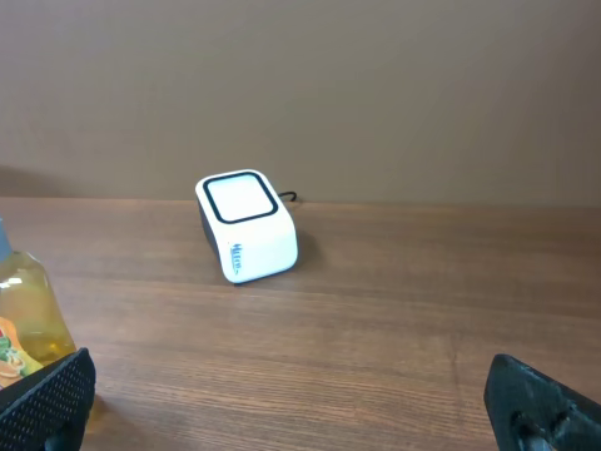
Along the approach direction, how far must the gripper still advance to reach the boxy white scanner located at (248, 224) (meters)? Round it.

Approximately 0.33 m.

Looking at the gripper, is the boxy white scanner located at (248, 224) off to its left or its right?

Left.

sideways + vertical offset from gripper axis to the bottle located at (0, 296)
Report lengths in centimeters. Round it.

18 cm to the left, then 7 cm down.

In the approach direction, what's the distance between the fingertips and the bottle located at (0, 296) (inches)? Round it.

Approximately 5 in.

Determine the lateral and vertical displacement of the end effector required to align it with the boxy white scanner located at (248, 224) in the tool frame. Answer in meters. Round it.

0.05 m to the left, then 0.11 m down.

